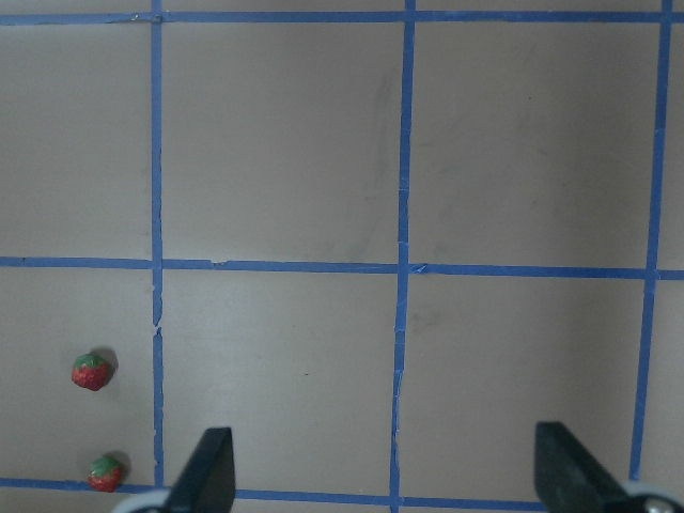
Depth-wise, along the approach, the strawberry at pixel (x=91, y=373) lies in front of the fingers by 12.1 inches.
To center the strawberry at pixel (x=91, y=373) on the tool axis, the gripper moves 10.2 inches left and 3.4 inches down.
